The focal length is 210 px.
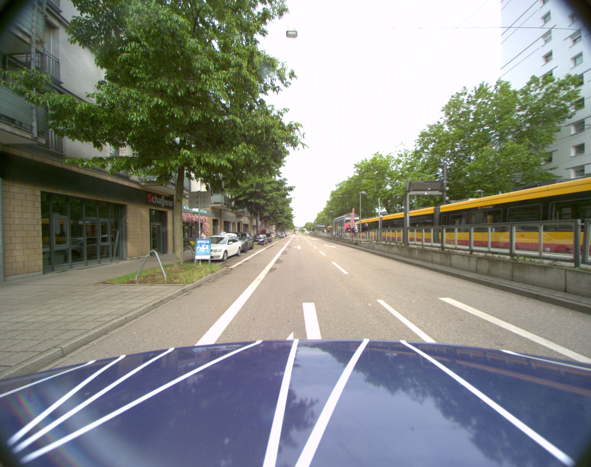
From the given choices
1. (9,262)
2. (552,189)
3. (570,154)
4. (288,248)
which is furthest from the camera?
(570,154)

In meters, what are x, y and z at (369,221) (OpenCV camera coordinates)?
(11.32, -2.19, 32.17)

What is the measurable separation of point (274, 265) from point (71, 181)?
350 inches

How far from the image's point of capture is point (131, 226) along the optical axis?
11290 millimetres

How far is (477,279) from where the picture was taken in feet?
19.7

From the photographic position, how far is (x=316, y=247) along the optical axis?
20760 millimetres

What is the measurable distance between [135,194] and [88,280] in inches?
225

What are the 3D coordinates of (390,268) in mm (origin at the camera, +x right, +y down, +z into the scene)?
(3995, 1401, 8848)

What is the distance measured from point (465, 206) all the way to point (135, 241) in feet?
66.9

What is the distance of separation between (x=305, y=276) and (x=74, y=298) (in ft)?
21.6

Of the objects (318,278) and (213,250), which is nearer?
(318,278)

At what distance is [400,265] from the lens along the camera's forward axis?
31.2 feet

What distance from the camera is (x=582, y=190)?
8.14m

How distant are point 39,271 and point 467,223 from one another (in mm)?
24312

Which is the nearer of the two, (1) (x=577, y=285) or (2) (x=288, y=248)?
(1) (x=577, y=285)

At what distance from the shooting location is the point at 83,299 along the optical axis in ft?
16.9

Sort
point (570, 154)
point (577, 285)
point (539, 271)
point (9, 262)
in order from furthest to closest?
point (570, 154) → point (9, 262) → point (539, 271) → point (577, 285)

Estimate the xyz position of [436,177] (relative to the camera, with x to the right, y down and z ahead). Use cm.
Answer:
(2199, -909, 3258)

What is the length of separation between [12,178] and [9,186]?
285mm

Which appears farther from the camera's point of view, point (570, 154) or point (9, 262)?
point (570, 154)

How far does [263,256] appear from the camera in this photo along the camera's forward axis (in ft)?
49.3

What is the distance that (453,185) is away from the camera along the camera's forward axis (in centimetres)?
3306

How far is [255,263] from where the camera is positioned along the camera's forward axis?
1191cm
